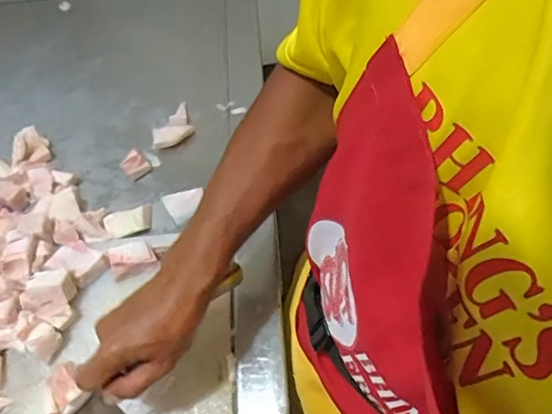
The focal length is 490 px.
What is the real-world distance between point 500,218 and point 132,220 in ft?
1.57

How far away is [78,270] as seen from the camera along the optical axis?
0.54 m

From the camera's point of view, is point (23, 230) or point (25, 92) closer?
point (23, 230)

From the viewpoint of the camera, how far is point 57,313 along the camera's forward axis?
514mm

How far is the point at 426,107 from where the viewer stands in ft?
0.72

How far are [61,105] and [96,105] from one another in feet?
0.18

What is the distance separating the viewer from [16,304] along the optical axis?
20.76 inches

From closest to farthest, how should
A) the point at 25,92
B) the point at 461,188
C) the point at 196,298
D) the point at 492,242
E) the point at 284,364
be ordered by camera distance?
the point at 492,242 → the point at 461,188 → the point at 196,298 → the point at 284,364 → the point at 25,92

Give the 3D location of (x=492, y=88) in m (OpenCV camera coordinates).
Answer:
(0.084, -0.046, 0.192)

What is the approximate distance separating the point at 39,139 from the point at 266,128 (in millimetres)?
390

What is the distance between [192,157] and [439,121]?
48.5cm

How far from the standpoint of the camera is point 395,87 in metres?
0.23

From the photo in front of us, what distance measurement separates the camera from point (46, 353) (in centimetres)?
50.5

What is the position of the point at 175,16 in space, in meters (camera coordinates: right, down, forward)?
(-0.169, -0.321, 0.831)

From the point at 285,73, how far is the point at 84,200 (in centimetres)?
33.6

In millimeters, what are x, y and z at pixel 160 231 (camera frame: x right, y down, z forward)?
(-139, 29, 595)

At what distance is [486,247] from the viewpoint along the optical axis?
201mm

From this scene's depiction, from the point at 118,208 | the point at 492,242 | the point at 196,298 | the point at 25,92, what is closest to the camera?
the point at 492,242

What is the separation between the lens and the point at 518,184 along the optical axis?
0.611ft

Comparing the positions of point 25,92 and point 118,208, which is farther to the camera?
point 25,92

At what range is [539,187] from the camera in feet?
0.59

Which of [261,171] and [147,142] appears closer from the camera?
[261,171]

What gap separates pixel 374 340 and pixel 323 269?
8.7cm
